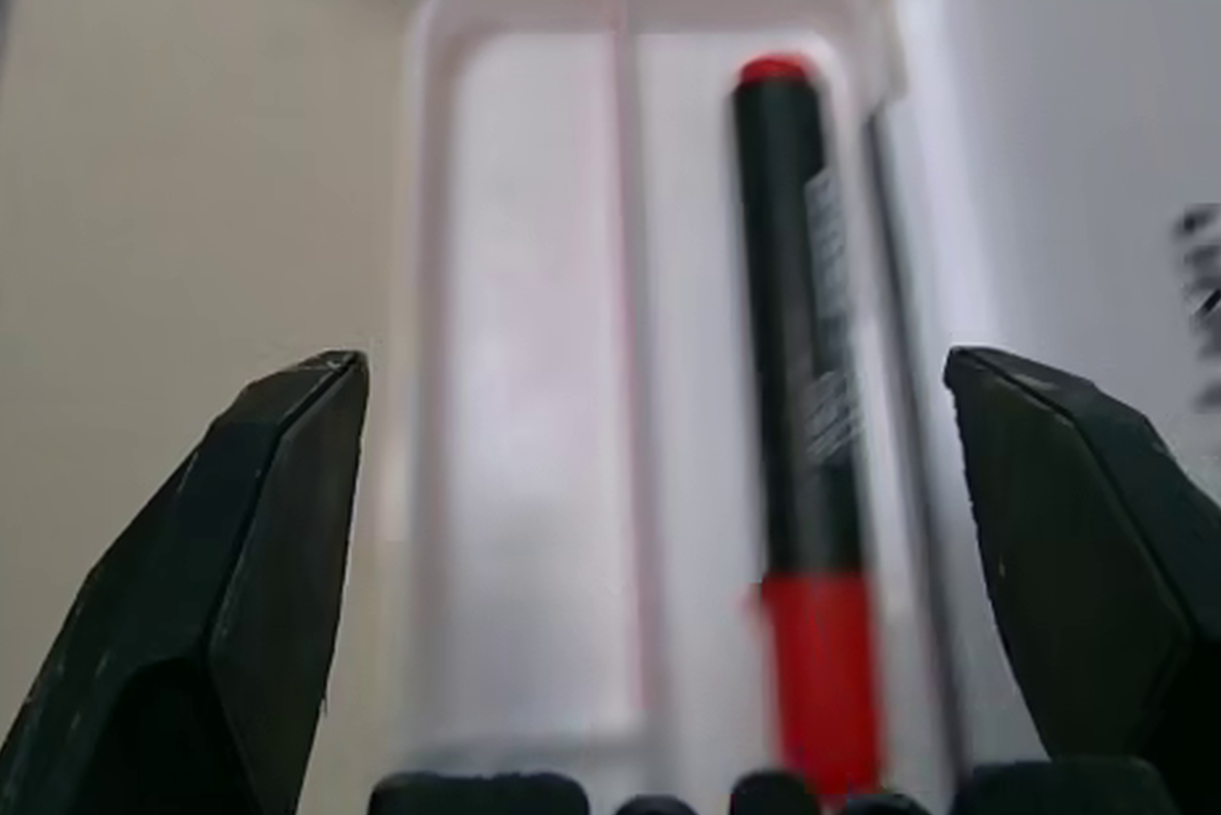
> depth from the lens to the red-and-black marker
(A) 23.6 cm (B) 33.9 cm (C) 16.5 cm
C
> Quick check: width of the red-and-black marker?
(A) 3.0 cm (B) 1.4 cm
B
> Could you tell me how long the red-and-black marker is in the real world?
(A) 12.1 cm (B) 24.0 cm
A
